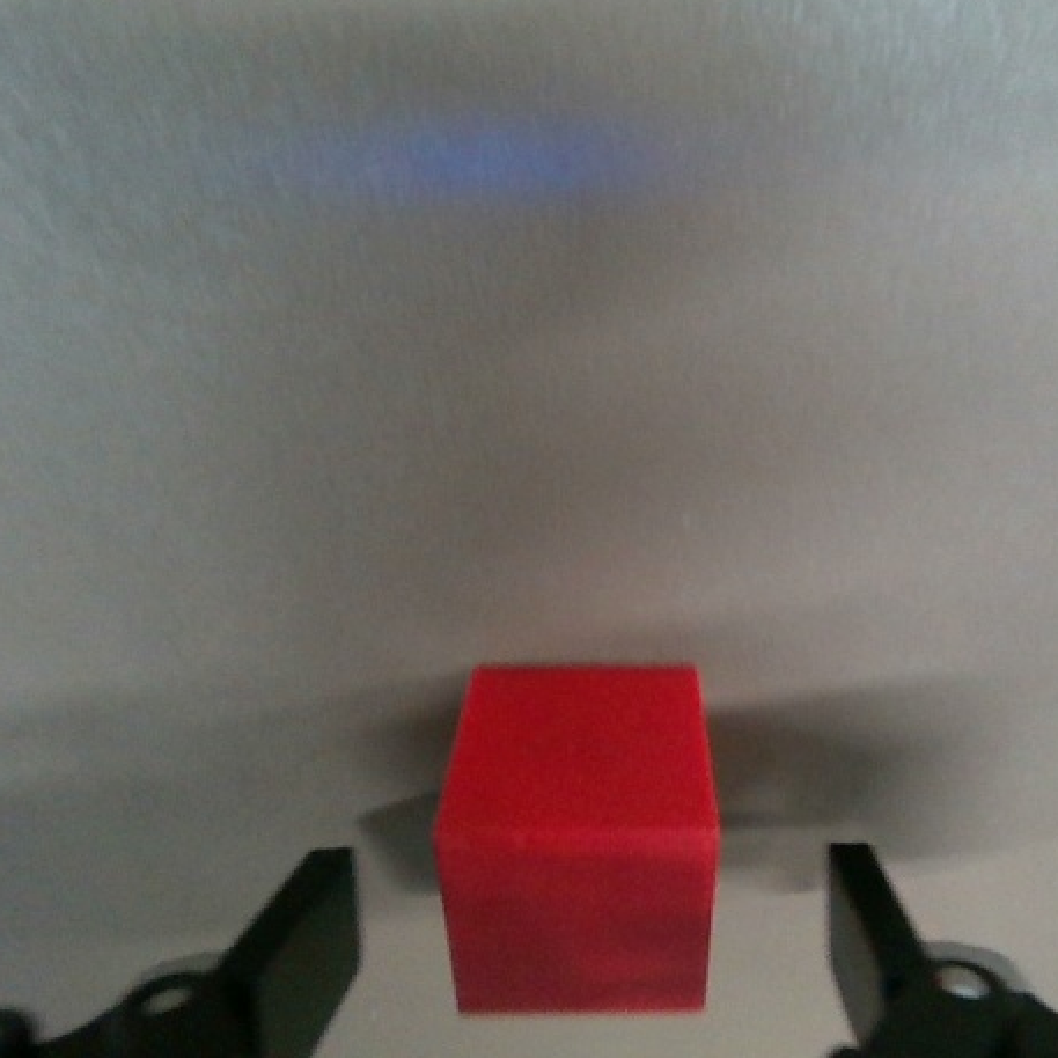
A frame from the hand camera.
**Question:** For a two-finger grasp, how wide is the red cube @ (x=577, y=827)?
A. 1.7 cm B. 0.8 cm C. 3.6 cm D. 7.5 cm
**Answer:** C

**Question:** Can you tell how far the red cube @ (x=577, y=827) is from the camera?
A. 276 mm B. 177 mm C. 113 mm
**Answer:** C

